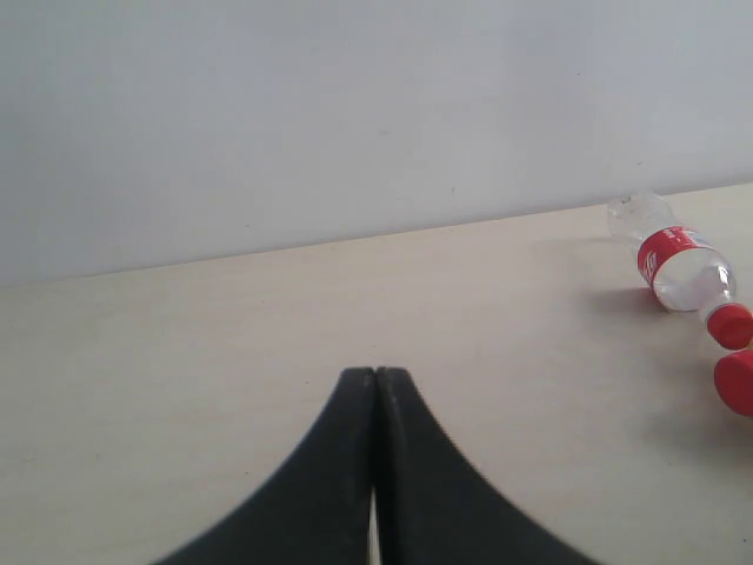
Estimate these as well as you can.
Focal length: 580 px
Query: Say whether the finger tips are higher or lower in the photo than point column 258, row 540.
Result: In the photo, the finger tips appear higher than point column 258, row 540.
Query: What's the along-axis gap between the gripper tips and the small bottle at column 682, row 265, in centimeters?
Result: 34.9 cm more.
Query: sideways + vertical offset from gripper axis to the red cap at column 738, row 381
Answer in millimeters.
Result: The alignment correction needed for the red cap at column 738, row 381 in the tool frame is 232 mm right and 135 mm down.
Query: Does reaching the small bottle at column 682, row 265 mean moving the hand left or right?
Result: right
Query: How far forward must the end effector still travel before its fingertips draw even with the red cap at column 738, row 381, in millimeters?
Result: Approximately 223 mm.
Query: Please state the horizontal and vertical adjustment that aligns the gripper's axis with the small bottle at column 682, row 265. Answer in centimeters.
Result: In gripper coordinates, pointing the fingers straight at the small bottle at column 682, row 265 calls for a shift of 25.3 cm right and 10.5 cm down.
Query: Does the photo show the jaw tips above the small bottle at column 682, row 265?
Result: No.
